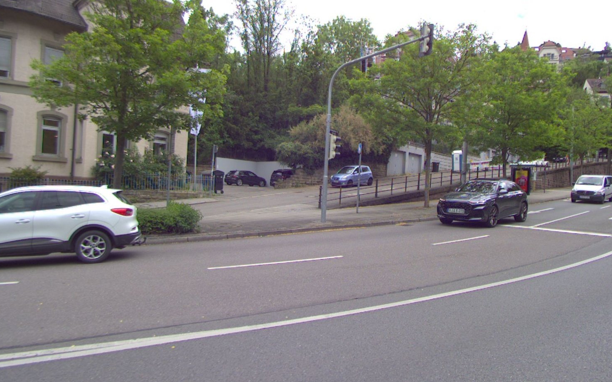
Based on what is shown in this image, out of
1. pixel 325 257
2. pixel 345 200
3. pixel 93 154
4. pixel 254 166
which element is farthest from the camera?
pixel 254 166

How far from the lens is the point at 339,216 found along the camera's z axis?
15.8m

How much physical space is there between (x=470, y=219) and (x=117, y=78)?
13939 millimetres

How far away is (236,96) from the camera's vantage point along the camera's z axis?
1608 inches

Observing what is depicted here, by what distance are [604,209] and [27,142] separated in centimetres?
2998

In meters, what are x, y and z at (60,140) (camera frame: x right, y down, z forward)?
(-13.31, -2.66, 22.34)

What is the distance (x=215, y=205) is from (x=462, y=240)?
40.5ft

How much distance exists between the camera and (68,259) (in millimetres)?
8936

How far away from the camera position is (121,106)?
12.5 meters

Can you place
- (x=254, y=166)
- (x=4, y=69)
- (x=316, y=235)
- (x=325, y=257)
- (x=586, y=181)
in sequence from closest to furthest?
(x=325, y=257) → (x=316, y=235) → (x=4, y=69) → (x=586, y=181) → (x=254, y=166)

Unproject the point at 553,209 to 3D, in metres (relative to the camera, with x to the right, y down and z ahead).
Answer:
(12.48, 0.89, 20.43)

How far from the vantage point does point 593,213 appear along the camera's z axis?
18.9 meters

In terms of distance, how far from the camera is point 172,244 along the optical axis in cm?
1113

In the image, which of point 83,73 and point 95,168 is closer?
point 83,73

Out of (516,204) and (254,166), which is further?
(254,166)

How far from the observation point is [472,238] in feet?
37.1

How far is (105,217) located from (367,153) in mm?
28483

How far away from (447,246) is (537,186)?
35065 millimetres

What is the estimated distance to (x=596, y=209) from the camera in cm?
2096

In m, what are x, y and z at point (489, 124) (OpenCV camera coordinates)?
(12.91, -4.50, 28.50)

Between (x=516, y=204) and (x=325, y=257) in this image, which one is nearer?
(x=325, y=257)

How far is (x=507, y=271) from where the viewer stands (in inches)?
295

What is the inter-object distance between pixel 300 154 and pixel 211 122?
42.3 feet
